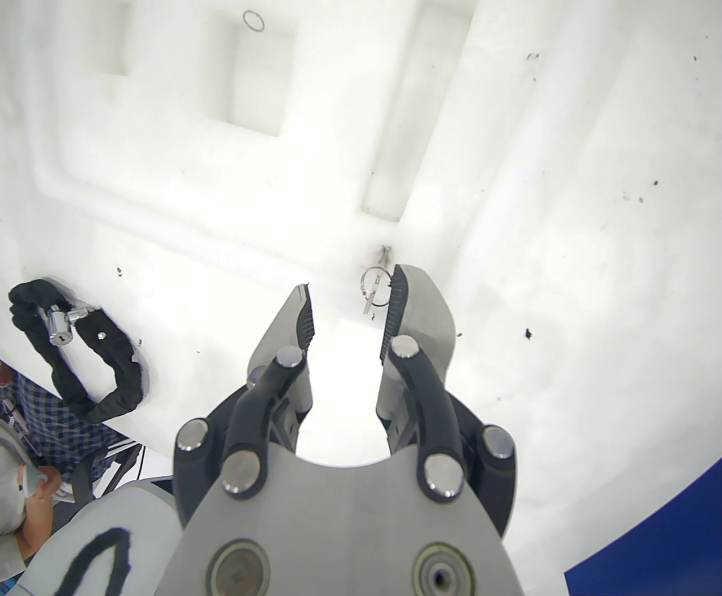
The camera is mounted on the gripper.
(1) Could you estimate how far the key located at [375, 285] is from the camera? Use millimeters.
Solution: 189 mm.
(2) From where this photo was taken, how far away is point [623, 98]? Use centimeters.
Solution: 11.7 cm.
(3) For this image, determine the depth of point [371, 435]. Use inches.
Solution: 9.8 in.
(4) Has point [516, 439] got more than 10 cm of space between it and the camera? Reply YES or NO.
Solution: YES.
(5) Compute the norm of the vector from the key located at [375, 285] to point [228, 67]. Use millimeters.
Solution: 164 mm.
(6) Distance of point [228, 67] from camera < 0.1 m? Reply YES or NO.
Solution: NO.
